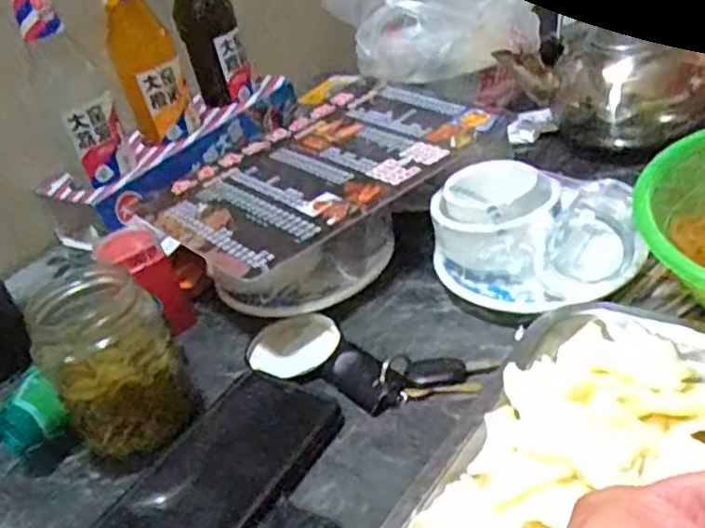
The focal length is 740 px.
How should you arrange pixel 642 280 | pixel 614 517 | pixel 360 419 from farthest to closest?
pixel 642 280, pixel 360 419, pixel 614 517

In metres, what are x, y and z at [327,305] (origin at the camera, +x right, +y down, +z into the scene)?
(-0.018, 0.031, 0.556)

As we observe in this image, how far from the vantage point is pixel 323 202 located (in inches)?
21.82

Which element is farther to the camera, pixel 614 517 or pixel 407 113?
pixel 407 113

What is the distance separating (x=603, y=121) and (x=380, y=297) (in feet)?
0.838

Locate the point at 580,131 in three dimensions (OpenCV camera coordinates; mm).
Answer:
(200, -116, 650)

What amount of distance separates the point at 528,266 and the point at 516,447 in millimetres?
144

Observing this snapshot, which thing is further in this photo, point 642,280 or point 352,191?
point 352,191

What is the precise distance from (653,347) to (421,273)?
0.593 feet

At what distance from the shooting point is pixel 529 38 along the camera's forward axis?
720mm

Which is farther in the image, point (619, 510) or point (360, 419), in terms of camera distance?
point (360, 419)

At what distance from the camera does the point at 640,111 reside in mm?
620

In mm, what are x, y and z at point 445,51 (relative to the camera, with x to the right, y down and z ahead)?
(87, -197, 687)

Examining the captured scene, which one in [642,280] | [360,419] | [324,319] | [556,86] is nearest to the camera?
[360,419]

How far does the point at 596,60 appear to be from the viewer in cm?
63.5

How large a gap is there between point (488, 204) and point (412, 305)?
0.311 feet

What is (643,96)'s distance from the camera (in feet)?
2.015

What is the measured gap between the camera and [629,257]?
0.478 m

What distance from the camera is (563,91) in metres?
0.647

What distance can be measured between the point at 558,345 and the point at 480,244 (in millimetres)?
95

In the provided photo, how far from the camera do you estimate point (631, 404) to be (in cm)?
37.9

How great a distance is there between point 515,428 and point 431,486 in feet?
0.185

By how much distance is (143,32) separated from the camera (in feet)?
2.380
